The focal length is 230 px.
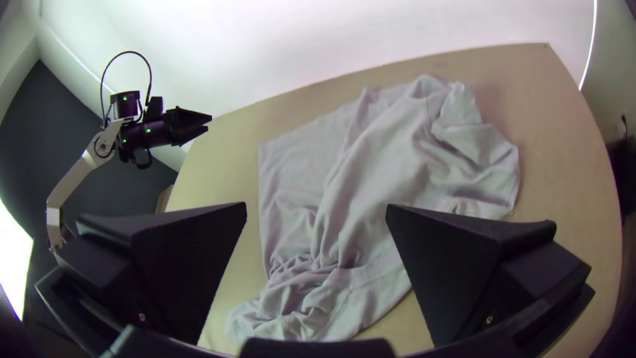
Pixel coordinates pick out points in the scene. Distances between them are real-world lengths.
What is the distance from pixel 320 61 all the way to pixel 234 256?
499 millimetres

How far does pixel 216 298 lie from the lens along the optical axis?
1.249 ft

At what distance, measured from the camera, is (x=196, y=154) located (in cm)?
76.1

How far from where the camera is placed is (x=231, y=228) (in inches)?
3.53

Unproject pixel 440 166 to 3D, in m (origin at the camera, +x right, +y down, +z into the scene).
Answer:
(0.185, 0.022, 0.306)

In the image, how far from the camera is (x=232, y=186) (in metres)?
0.54

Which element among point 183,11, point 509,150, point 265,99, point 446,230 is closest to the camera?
point 446,230

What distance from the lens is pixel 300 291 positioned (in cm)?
27.7

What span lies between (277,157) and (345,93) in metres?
0.21

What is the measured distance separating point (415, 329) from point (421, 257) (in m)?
0.24

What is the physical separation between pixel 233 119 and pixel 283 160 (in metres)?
0.35

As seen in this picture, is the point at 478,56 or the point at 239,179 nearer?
the point at 478,56

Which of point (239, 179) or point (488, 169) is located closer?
point (488, 169)

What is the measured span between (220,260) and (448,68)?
1.610 ft

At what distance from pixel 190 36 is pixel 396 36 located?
0.55 meters

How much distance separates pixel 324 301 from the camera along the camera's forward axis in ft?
0.86

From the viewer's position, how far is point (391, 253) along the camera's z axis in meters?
0.28

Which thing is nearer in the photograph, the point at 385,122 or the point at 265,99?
the point at 385,122

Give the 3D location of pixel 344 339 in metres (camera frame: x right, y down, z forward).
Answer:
(0.039, 0.263, 0.235)

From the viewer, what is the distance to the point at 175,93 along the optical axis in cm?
74.8

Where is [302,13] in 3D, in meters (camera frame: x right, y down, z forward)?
(-0.032, -0.308, 0.442)

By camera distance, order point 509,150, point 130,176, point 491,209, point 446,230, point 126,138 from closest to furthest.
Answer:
point 446,230, point 491,209, point 509,150, point 126,138, point 130,176

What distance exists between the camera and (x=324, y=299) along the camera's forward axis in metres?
0.26
